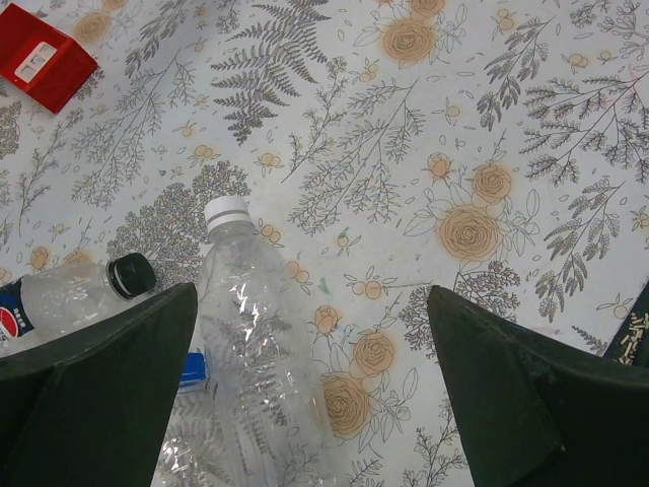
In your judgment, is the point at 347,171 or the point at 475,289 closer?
the point at 475,289

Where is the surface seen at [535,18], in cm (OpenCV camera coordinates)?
(17.4, -18.1, 31.2)

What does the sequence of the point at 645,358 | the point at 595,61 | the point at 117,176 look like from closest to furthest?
the point at 645,358, the point at 595,61, the point at 117,176

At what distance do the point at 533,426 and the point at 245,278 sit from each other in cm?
23.2

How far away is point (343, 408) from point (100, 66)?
379 mm

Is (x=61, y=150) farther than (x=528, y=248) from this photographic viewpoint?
Yes

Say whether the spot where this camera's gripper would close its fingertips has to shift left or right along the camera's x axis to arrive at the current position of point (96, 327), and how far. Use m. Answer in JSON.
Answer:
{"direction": "left", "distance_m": 0.055}

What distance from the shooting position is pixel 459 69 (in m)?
0.312

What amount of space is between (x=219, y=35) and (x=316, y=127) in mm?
141

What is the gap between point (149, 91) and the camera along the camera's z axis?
1.183 ft

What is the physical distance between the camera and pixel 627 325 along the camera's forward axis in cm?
24.7

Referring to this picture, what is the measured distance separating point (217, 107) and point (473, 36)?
219 millimetres

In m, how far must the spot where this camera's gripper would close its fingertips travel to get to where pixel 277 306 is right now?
0.141

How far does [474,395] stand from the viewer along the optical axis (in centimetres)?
10.7

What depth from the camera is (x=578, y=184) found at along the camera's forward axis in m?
0.273

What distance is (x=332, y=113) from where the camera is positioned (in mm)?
321

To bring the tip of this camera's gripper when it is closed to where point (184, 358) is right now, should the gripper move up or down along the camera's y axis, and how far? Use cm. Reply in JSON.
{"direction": "down", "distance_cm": 2.1}

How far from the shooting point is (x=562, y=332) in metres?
0.250

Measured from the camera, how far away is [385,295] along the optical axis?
10.85 inches

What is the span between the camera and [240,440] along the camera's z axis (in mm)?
265

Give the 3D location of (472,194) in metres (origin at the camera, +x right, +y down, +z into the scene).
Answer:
(0.111, -0.038, 0.284)

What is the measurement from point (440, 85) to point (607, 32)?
12.9 cm

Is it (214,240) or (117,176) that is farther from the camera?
(117,176)

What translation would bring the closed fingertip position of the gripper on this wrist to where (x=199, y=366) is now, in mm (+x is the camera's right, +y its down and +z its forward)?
(-72, 57, 98)

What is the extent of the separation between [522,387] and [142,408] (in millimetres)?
94

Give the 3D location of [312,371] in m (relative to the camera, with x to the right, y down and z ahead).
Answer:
(-0.002, 0.085, 0.271)

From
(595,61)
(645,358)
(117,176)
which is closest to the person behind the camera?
(645,358)
